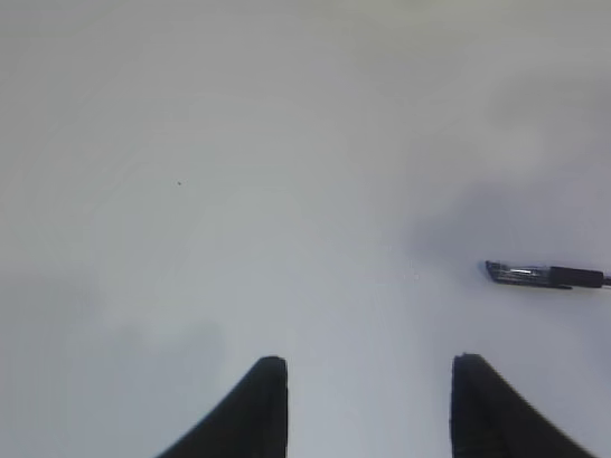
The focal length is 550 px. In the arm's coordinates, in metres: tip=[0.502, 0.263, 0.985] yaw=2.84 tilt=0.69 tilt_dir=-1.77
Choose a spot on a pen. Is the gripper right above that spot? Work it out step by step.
Pen: pixel (593, 280)
Going straight down, the gripper lands at: (392, 418)
Gap right in the picture ≈ 0.121 m
Gap up in the picture ≈ 0.079 m
Picture right, in the arm's axes = (cos(yaw), sin(yaw)) = (cos(2.84), sin(2.84)) = (-0.955, 0.297)
Picture up, in the arm's axes = (-sin(yaw), cos(yaw)) = (-0.297, -0.955)
Move = gap right × picture right + gap up × picture up = 0.121 × (-0.955, 0.297) + 0.079 × (-0.297, -0.955) = (-0.139, -0.040) m
Target = tip + move = (0.502, 0.263) + (-0.139, -0.040) = (0.363, 0.223) m
Distance to move = √((-0.139)² + (-0.040)²) = 0.145 m
Lined up (within 0.02 m)? 0.145 ≥ 0.02, so no
